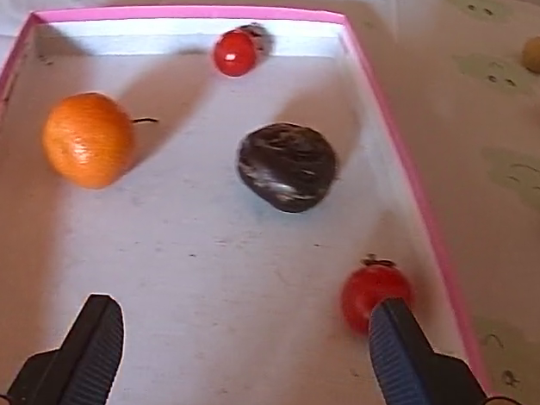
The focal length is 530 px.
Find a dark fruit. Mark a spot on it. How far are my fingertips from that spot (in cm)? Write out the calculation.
Where the fingertips would meet: pixel (243, 303), depth: about 13.1 cm
Dark fruit: pixel (288, 165), depth: about 22.0 cm
Ahead = object depth - fingertip depth = 22.0 - 13.1 = 8.9 cm
Right of the fingertips: about 1.9 cm
Down from the fingertips: about -3.4 cm
Total distance = sqrt(ahead^2 + right^2 + down^2) = sqrt(8.9^2 + 1.9^2 + (-3.4)^2) = 9.7 cm
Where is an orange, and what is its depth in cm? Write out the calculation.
Pixel: (87, 134)
Edge pixels: (54, 105), (122, 173)
Span in the image = sqrt((122 - 54)^2 + (173 - 105)^2) = 96 px
True span: about 4.1 cm
Depth = focal length * true span / span in the image = 530 * 4.1 / 96 = 22.6 cm
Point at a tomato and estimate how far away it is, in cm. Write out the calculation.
Pixel: (375, 282)
Edge pixels: (342, 311), (401, 272)
Span in the image = sqrt((401 - 342)^2 + (311 - 272)^2) = 71 px
True span: about 2.6 cm
Depth = focal length * true span / span in the image = 530 * 2.6 / 71 = 19.4 cm
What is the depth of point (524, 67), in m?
0.343
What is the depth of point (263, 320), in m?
0.196
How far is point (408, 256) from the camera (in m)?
0.213
